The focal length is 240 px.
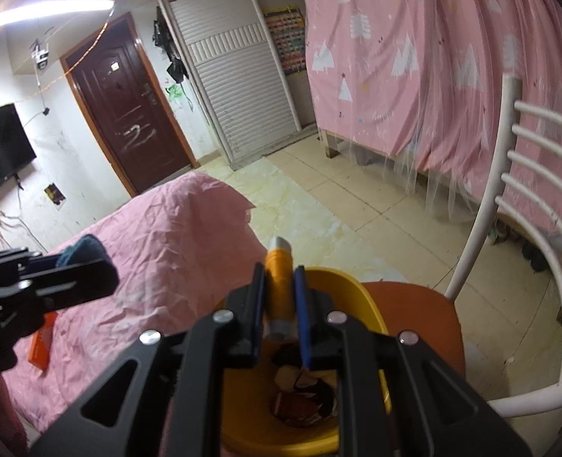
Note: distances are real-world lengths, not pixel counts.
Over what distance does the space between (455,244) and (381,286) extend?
2.545 feet

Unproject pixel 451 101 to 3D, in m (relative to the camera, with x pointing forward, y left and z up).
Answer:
(0.701, -0.742, 0.534)

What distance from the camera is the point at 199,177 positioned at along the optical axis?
1.262ft

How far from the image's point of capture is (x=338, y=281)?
0.283m

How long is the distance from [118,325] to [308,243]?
3.643 ft

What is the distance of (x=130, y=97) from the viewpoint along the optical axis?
1.810 metres

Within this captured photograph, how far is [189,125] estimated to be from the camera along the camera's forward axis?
224.4 cm

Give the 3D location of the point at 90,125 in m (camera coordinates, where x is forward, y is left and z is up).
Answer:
(1.686, 2.027, 1.066)

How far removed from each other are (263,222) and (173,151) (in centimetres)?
163.5

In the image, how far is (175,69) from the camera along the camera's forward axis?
1.410m

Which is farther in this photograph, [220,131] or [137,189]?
[137,189]

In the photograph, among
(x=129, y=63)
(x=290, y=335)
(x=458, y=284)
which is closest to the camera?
(x=290, y=335)

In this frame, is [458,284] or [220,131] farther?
[220,131]

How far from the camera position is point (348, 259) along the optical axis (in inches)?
42.12

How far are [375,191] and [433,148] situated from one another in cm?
51.7

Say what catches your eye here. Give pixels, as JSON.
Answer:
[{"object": "orange thread spool", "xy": [280, 282]}]

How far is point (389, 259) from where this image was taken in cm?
99.3

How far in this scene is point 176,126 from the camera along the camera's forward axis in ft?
7.087
